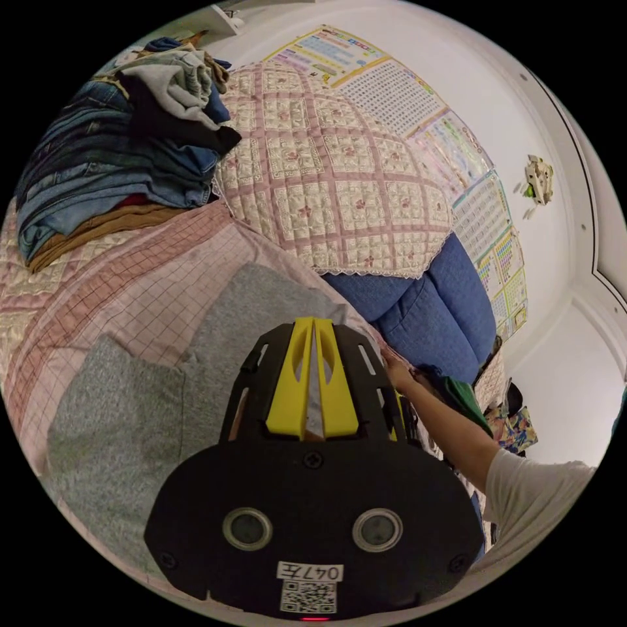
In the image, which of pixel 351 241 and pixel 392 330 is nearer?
pixel 351 241

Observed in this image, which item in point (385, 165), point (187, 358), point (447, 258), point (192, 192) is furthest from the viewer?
point (447, 258)

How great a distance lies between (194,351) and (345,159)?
1607 mm

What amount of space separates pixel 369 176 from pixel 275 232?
0.904 metres

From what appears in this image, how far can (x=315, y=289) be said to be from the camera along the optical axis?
133.8 centimetres

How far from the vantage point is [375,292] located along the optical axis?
1.685m

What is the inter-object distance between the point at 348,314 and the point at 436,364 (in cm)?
153.1

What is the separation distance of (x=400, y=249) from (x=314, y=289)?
0.891 m

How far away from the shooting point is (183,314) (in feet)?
1.896

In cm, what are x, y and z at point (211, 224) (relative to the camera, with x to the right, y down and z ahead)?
(-66.9, -60.8, 96.6)

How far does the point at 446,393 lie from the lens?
168.2 cm

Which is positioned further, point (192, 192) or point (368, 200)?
point (368, 200)

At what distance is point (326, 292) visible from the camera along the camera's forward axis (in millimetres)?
1433

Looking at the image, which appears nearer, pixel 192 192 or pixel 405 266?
pixel 192 192

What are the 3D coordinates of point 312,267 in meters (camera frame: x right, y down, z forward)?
(-0.027, -0.420, 1.443)

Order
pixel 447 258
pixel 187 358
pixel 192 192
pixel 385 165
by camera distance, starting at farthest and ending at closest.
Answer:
pixel 447 258, pixel 385 165, pixel 192 192, pixel 187 358

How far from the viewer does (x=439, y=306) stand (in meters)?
1.904

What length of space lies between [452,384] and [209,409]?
2288mm

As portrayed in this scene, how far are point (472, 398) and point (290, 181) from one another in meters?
2.929

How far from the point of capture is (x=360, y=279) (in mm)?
1570

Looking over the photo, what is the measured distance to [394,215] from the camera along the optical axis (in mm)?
1351

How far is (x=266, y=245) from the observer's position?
48.18 inches

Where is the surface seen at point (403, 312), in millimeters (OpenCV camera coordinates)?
(972, -79, 1890)
